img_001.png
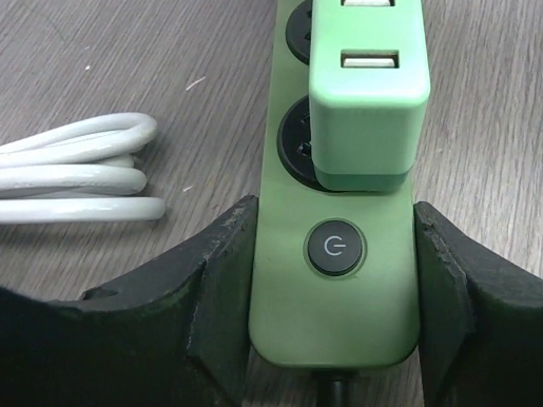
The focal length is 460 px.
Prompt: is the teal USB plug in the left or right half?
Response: right

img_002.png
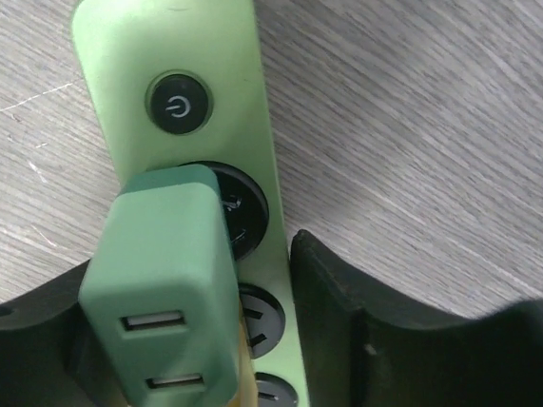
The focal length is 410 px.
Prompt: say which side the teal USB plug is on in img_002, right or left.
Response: left

